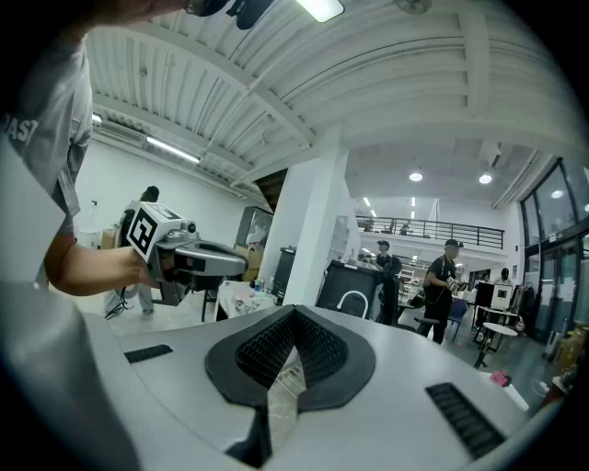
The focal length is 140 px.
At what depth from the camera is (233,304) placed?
1.001 m

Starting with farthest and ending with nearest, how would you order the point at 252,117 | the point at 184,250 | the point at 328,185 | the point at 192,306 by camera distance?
the point at 192,306
the point at 252,117
the point at 328,185
the point at 184,250

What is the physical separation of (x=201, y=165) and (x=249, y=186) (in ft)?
4.487

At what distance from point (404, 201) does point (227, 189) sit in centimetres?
646.0

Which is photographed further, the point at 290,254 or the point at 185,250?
the point at 290,254

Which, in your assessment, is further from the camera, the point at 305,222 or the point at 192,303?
the point at 192,303

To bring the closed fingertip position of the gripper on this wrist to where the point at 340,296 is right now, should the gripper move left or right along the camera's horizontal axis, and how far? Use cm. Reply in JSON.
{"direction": "right", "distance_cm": 46.3}

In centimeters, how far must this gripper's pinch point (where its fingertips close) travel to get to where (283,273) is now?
167.6

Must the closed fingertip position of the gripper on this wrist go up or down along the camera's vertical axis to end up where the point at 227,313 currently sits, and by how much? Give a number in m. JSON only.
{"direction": "down", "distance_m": 0.613}

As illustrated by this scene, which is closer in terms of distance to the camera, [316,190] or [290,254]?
[316,190]

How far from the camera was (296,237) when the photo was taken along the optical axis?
6.329ft

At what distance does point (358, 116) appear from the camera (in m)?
1.102

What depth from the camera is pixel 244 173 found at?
2843mm

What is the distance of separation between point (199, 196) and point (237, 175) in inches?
45.26

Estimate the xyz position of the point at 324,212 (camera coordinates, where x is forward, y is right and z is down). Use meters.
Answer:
(1.183, 0.249, -0.207)

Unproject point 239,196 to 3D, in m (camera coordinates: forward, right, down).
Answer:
(3.681, -1.588, -1.140)

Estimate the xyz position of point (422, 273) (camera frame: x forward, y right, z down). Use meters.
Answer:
(3.972, 4.703, 1.374)

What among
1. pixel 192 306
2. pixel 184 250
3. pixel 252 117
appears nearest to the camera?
pixel 184 250

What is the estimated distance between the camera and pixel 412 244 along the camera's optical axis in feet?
13.892

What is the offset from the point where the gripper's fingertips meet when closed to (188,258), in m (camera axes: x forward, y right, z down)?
(0.055, -0.141, -0.024)

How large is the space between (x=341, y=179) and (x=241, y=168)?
2.097 meters

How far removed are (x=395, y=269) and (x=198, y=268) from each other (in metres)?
1.421

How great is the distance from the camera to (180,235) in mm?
182

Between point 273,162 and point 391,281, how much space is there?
223.6cm

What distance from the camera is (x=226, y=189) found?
132.70 inches

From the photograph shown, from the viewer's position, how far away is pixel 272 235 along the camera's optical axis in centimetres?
193.8

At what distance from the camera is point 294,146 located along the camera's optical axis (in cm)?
175.1
